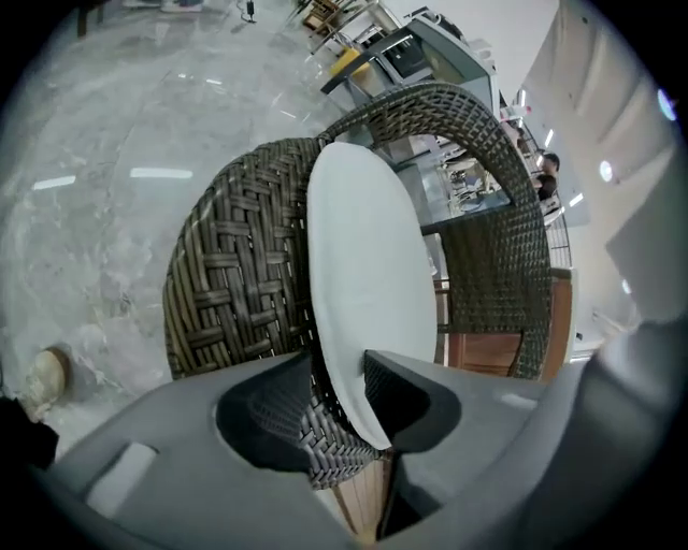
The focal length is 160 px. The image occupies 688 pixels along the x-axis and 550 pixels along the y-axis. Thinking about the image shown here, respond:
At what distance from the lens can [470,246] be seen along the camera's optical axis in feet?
0.97

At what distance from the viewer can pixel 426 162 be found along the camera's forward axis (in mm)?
751

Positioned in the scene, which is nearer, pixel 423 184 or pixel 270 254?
pixel 270 254

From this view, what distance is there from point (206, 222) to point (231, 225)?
13mm

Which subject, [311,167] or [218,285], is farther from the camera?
[311,167]

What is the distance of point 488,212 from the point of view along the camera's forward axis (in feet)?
0.84

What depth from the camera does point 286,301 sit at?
3.78 inches

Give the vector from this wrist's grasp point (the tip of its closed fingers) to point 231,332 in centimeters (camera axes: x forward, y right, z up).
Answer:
(-4.0, -6.4, 2.4)

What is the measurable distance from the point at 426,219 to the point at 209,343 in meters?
0.97

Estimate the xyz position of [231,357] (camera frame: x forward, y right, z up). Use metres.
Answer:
(0.068, -0.056, -0.043)

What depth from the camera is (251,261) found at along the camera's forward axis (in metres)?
0.08

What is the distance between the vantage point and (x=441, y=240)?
0.32 metres

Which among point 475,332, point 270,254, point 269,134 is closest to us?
point 270,254

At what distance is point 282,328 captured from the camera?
0.09 metres

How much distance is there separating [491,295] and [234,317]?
43.9 centimetres

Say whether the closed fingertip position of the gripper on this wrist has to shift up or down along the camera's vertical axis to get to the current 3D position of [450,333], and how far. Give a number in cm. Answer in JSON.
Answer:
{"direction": "down", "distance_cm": 8.8}

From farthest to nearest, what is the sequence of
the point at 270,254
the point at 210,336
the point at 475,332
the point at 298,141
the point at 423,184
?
the point at 423,184 → the point at 475,332 → the point at 298,141 → the point at 270,254 → the point at 210,336

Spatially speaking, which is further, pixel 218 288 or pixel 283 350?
pixel 283 350

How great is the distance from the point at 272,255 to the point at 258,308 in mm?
32

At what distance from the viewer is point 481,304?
294mm

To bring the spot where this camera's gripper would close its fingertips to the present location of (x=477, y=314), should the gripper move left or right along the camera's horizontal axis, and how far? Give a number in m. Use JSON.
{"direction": "right", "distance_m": 0.296}

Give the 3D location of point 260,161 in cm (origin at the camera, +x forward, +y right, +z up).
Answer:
(8.6, -5.3, 7.3)

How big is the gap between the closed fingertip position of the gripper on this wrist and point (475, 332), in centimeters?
36.0

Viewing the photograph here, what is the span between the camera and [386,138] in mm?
170

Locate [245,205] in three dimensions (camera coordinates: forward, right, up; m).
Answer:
(0.080, -0.055, 0.039)

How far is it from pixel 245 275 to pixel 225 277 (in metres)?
0.01

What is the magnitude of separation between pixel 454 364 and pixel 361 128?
24.30 inches
